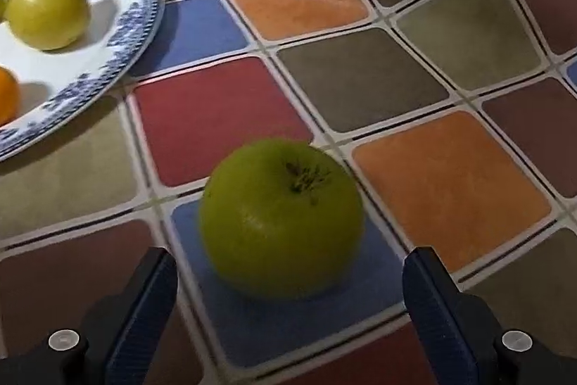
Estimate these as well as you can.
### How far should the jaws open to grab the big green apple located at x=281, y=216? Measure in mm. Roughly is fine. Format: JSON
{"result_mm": 47}

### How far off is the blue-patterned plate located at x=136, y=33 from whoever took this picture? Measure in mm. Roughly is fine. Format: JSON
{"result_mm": 216}

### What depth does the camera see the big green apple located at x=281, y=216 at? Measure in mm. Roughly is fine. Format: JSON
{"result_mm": 111}

